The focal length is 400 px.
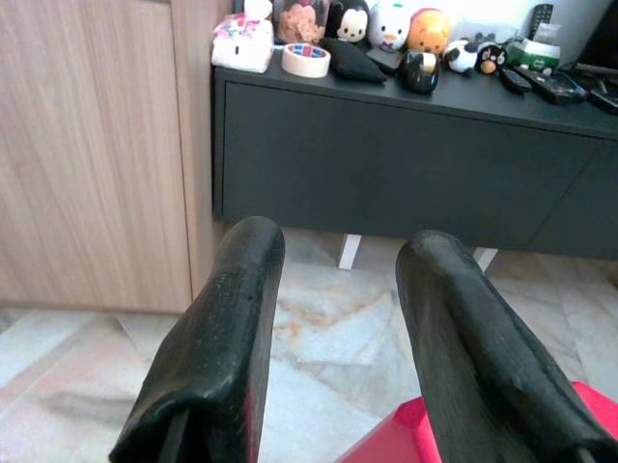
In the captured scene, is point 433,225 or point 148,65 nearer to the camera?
point 148,65

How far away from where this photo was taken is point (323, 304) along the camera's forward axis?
1060 mm

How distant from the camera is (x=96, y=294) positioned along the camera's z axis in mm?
799

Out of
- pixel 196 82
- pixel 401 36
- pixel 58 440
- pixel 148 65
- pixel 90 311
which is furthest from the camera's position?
pixel 401 36

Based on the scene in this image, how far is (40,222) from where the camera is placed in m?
0.668

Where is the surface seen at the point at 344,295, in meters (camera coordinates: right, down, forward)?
(0.097, 0.184, 1.093)

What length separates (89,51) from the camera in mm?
491

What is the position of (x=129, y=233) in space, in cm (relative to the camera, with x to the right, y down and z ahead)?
(-31.9, 0.7, 69.3)

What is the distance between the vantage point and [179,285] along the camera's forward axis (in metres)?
0.790

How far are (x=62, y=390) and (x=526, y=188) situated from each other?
42.06 inches

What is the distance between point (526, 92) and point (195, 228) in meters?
0.799

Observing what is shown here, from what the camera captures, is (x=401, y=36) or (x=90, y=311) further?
(x=401, y=36)

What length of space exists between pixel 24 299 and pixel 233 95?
0.598 m

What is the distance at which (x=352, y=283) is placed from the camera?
1136 mm

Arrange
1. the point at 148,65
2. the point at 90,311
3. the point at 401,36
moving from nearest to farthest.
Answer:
the point at 148,65, the point at 90,311, the point at 401,36

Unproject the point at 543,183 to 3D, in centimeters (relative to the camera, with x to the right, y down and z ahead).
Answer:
(52.5, -10.4, 86.8)

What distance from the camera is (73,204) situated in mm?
645

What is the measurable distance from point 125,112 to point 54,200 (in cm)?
21.9

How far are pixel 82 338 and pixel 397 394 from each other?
0.716 meters

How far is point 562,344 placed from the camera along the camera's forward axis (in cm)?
107.3

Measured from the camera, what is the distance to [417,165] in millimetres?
825

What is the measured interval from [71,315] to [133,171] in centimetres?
48.8

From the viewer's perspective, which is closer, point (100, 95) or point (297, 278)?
point (100, 95)
